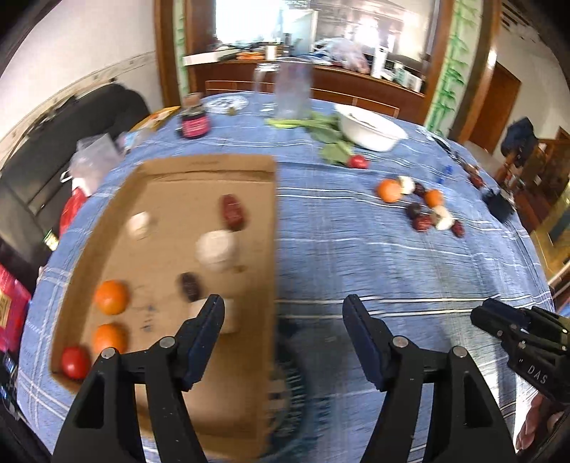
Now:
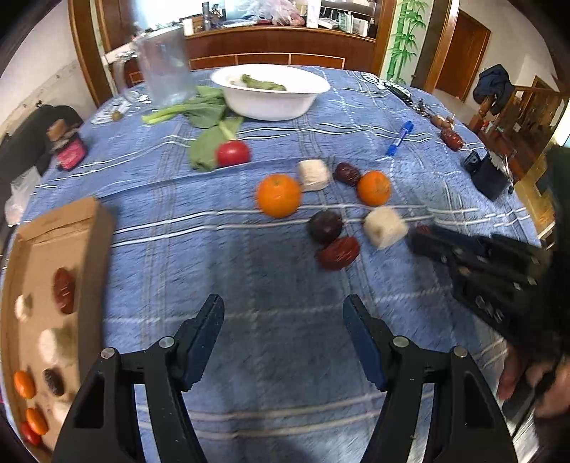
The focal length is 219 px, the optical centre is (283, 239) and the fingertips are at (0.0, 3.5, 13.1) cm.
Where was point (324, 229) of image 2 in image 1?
[415, 211]
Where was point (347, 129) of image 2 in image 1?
[413, 165]
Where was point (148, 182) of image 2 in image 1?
[304, 163]
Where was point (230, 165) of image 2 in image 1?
[358, 168]
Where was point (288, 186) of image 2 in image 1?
[396, 187]
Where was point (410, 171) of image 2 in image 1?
[450, 195]
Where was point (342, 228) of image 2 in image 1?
[422, 213]
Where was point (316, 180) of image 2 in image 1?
[407, 187]
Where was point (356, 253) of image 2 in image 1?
[430, 225]
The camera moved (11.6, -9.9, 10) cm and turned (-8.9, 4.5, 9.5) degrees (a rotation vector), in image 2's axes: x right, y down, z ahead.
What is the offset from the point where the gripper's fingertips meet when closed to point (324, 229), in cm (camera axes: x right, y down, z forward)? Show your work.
In image 1: (415, 211)
Lens distortion: too large to triangulate
Depth by eye ≈ 15.5 cm
Right of the camera = (x - centre x) * depth / focal length = (324 - 283) * 15.5 / 219 = 2.9 cm
Down from the camera = (y - centre y) * depth / focal length = (229 - 239) * 15.5 / 219 = -0.7 cm
From the fingertips = (right, down, depth) - fingertips = (2.9, -0.7, 15.5) - (0.0, 3.5, 13.1) = (2.9, -4.2, 2.4) cm
Would the fingertips close on that exact spot? no
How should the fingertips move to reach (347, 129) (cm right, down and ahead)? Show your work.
In image 1: (413, 165)
Lens distortion: too large to triangulate
Depth by eye ≈ 24.8 cm
Right of the camera ≈ 8.2 cm
Down from the camera ≈ -14.1 cm
From the fingertips = (right, down, depth) - fingertips = (8.2, -14.1, 24.8) - (0.0, 3.5, 13.1) = (8.2, -17.6, 11.7) cm
Would the fingertips close on that exact spot? no
